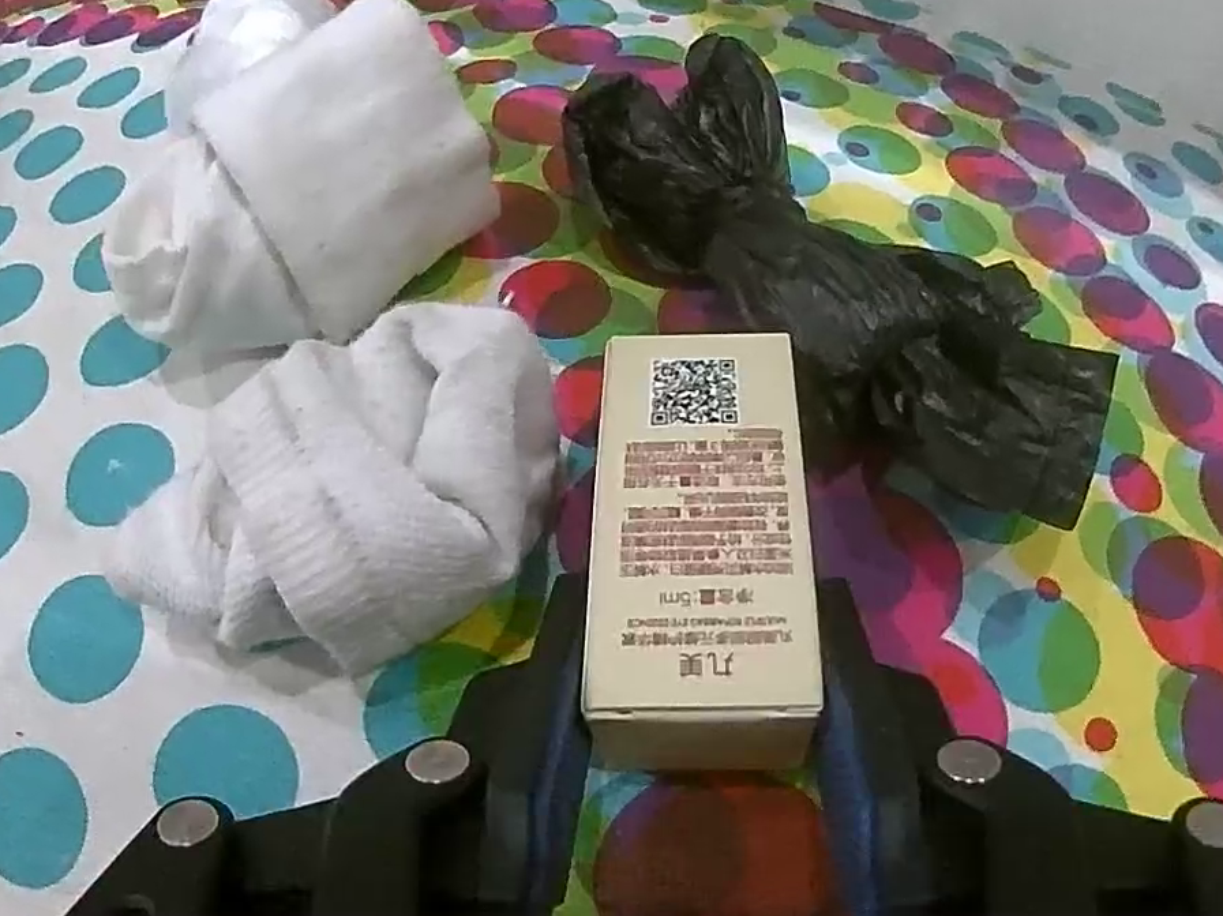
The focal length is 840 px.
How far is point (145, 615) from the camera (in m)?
0.116
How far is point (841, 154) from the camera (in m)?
0.224
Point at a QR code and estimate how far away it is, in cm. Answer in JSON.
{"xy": [697, 389], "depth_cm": 12.3}
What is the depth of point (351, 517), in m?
0.100
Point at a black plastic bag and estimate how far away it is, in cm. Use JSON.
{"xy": [908, 340], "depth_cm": 13.8}
